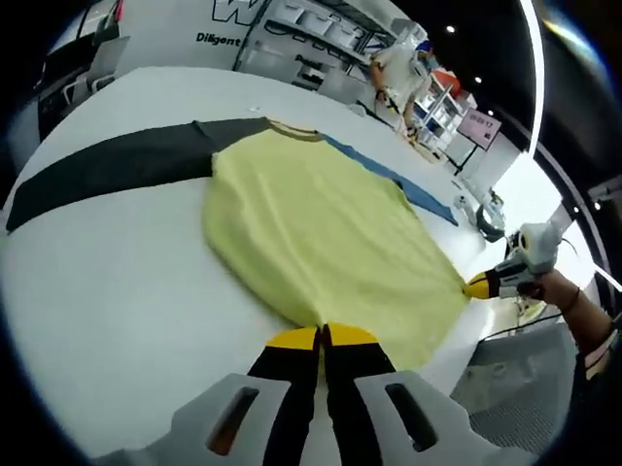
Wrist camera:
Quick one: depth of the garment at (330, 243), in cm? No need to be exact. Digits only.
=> 20
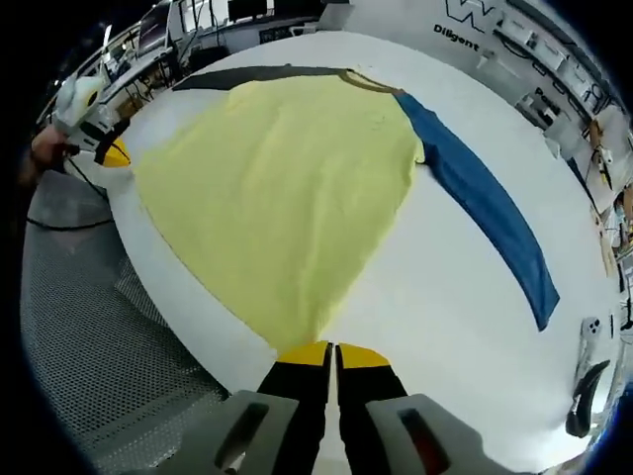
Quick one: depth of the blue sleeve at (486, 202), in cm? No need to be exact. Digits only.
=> 21
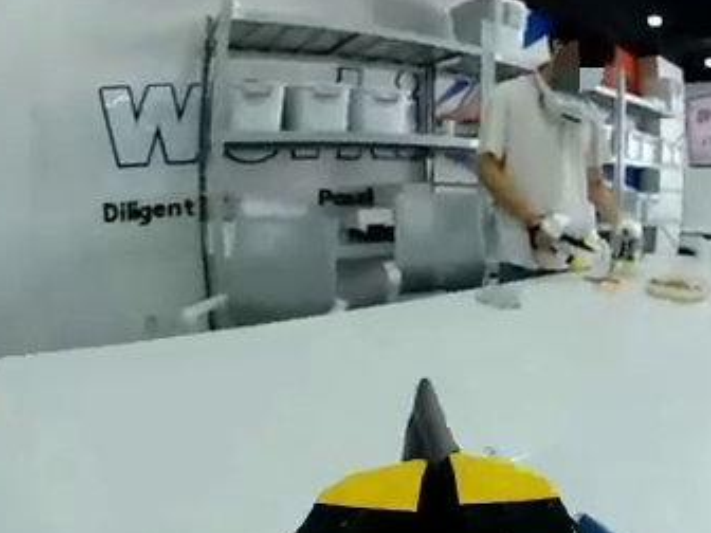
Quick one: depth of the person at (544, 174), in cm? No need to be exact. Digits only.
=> 130
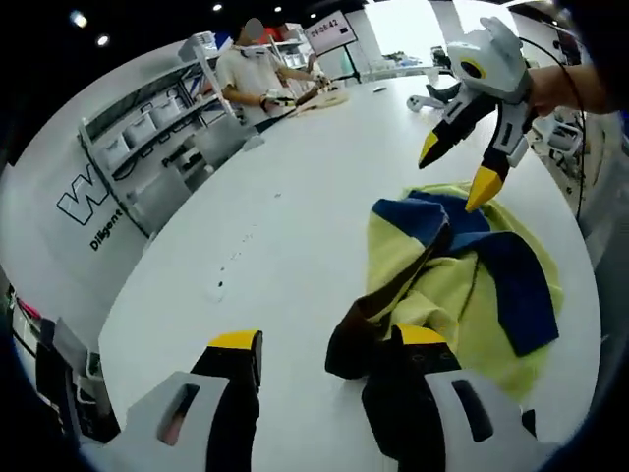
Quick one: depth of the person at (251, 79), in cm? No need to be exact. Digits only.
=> 99
